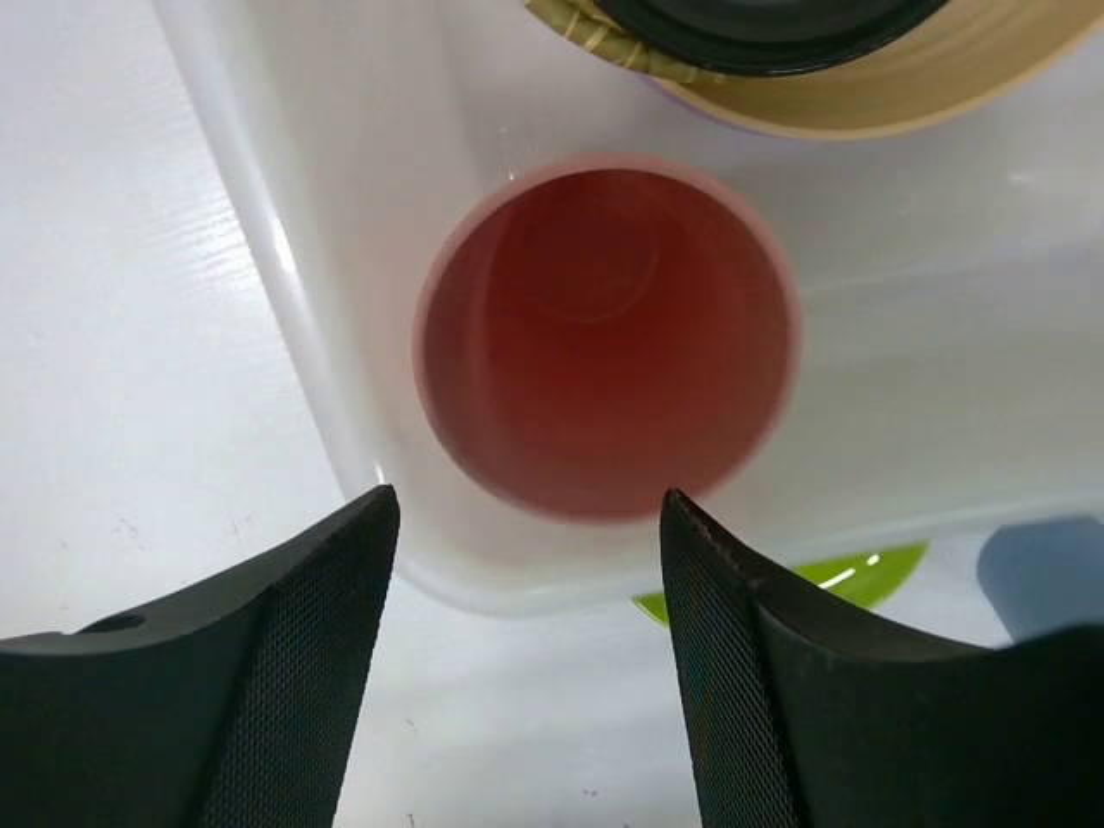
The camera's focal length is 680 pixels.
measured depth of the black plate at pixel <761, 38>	19.6 cm
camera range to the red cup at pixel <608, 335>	26.6 cm
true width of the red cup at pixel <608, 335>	8.5 cm
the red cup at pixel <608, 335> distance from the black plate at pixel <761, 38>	11.2 cm
